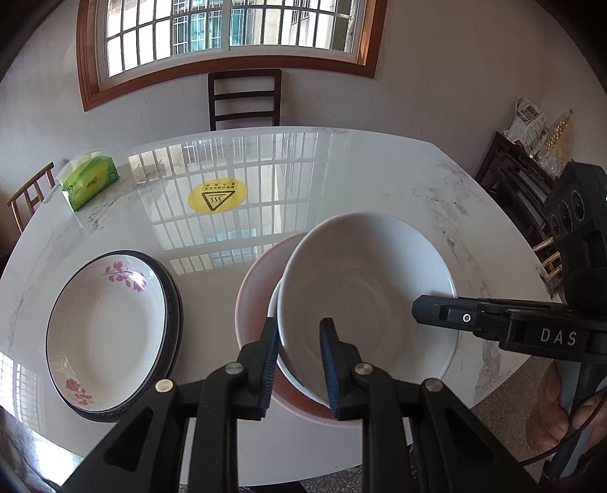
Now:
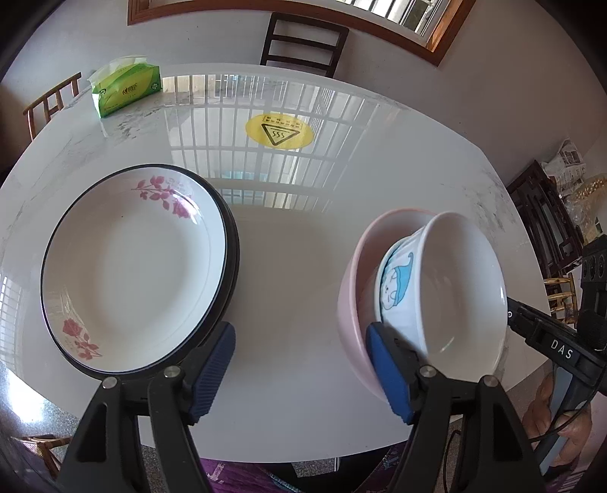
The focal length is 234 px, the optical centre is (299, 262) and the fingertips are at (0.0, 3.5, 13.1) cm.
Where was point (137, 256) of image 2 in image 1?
[113, 325]
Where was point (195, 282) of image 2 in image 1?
[152, 337]
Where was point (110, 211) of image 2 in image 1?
[90, 294]
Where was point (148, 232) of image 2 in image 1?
[119, 306]
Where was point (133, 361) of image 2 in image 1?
[115, 400]
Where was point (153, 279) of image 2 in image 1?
[126, 340]
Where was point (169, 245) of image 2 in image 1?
[134, 314]
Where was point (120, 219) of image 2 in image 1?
[97, 299]
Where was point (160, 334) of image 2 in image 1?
[132, 380]
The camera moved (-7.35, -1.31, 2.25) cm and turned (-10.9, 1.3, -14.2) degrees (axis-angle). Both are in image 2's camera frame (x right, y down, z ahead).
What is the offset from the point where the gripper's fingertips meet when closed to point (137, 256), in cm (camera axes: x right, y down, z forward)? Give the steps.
In image 1: (113, 325)
Lens distortion: too large to triangulate
Depth by eye: about 15.9 cm
Right of the camera: about -13.4 cm
Down from the camera: about -0.5 cm
From the fingertips = (right, down, depth) - fingertips = (-13.4, -0.5, 15.9) - (0.0, 3.5, 13.1) = (-13.4, -4.0, 2.8) cm
Would closing now pinch that exact spot? no
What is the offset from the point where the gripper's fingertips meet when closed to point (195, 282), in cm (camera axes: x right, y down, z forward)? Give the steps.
In image 1: (152, 337)
Lens distortion: too large to triangulate
Depth by eye: about 15.7 cm
Right of the camera: about -7.5 cm
Down from the camera: about 1.5 cm
From the fingertips = (right, down, depth) - fingertips = (-7.5, 1.5, 15.7) - (0.0, 3.5, 13.1) = (-7.5, -2.0, 2.6) cm
Would closing now pinch that exact spot? no
